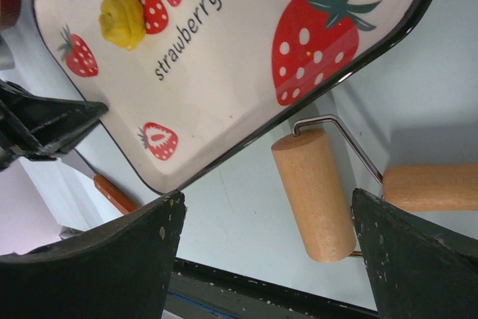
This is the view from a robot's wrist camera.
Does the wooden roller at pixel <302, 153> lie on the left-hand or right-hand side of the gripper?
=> right
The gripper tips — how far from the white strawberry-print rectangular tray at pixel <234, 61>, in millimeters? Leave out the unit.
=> 123
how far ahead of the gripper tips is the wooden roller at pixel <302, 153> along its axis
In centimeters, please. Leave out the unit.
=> 4
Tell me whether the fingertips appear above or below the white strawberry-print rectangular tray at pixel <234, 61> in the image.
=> below
